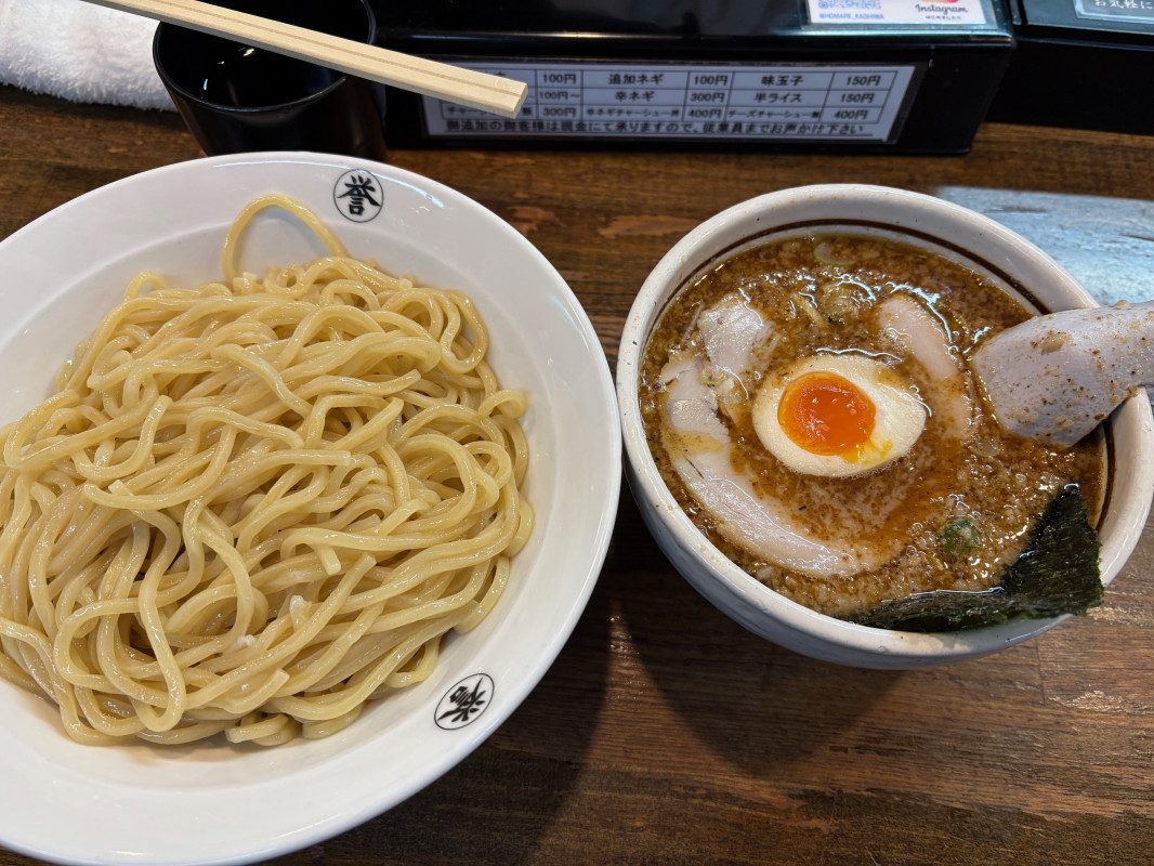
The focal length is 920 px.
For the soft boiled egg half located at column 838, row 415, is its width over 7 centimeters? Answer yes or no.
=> No
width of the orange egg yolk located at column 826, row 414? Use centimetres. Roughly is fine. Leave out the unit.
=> 3
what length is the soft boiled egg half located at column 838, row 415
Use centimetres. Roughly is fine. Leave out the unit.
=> 5
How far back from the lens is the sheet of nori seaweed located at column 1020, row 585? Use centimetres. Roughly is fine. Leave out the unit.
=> 26
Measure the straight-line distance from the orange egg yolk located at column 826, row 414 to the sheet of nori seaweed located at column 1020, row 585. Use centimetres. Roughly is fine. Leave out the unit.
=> 7
